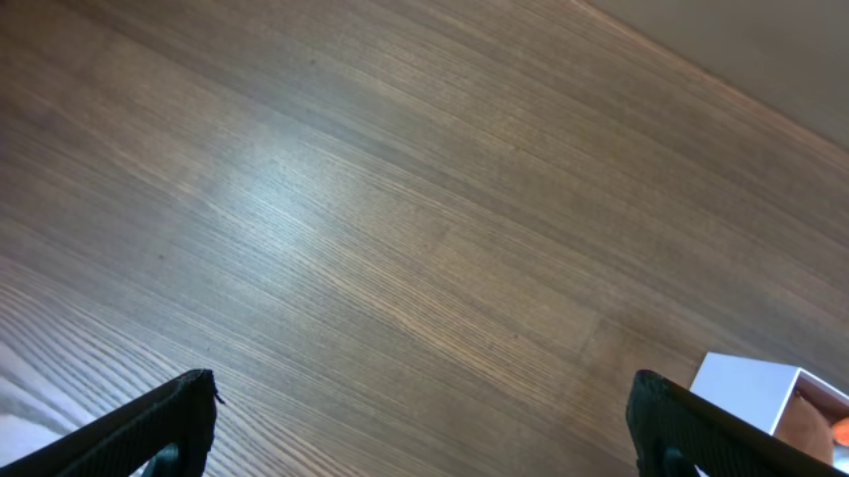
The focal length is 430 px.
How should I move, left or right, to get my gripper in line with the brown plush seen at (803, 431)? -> I'd say right.
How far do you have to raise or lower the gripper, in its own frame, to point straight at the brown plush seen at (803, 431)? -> Move the gripper 18.9 centimetres down.
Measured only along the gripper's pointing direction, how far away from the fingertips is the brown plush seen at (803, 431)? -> Around 14.7 centimetres to go.
